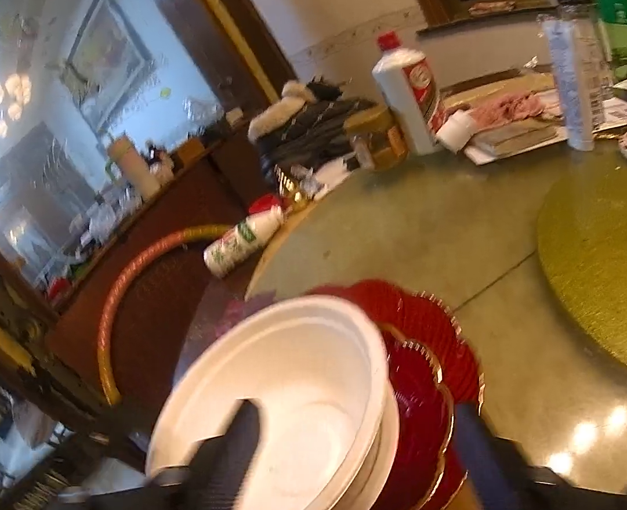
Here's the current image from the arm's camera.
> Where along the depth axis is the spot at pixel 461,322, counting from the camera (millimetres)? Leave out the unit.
274
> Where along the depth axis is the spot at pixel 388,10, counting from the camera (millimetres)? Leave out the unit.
1386
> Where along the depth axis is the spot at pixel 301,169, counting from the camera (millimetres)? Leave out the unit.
629
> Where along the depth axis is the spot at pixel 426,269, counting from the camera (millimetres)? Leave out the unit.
341
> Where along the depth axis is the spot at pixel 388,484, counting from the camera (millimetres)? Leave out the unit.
142
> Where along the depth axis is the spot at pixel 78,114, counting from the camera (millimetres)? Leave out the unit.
2056
